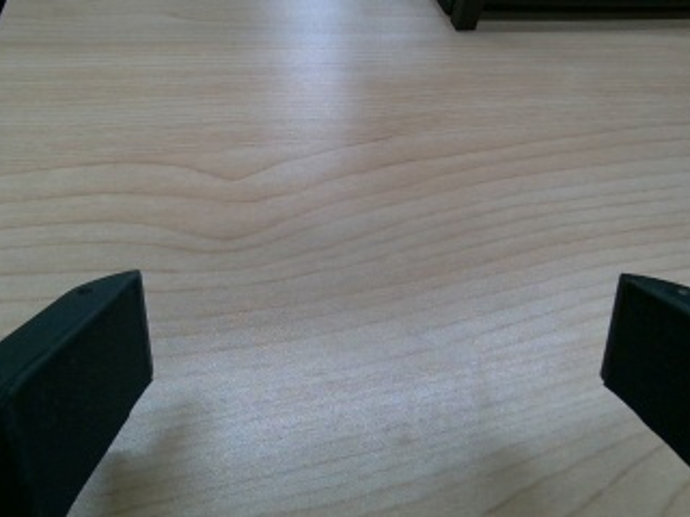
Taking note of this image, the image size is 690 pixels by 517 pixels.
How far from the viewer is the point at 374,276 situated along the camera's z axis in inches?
5.27

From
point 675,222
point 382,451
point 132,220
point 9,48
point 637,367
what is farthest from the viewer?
point 9,48

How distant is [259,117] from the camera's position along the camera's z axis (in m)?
0.171

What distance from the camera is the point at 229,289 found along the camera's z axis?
127mm

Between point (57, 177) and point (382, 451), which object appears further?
point (57, 177)

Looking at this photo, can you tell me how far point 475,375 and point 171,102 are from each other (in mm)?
141

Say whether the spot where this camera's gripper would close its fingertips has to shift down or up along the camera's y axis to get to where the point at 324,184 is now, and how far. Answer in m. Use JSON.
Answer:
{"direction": "up", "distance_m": 0.032}

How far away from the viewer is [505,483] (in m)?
0.104

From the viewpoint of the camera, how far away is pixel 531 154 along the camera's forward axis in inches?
6.82

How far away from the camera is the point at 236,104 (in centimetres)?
17.5

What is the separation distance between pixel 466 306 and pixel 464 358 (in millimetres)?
16

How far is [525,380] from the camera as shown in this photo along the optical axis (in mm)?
119

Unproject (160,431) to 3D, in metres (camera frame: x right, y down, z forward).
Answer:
(-0.041, 0.039, 0.103)

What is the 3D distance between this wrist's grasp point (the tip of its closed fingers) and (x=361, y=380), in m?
0.023

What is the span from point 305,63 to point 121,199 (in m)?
0.098

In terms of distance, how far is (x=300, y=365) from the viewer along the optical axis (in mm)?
116

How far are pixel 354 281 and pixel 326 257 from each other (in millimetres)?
11

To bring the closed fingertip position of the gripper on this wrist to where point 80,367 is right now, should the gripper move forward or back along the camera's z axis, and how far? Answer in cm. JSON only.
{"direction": "back", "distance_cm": 4.7}

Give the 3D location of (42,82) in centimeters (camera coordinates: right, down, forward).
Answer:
(-11.4, -6.6, 17.2)

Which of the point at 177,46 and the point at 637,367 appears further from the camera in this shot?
the point at 177,46

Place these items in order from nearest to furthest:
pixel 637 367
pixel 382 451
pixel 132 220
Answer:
pixel 637 367
pixel 382 451
pixel 132 220

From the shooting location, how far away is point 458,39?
218 millimetres

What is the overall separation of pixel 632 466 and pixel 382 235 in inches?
3.35

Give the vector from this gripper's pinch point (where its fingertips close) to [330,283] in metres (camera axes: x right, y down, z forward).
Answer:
(-0.010, -0.001, 0.018)

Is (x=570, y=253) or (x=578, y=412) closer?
(x=578, y=412)

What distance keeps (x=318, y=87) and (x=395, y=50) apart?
1.83 inches

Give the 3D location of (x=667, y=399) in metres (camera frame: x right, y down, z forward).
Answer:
(0.053, 0.023, 0.078)
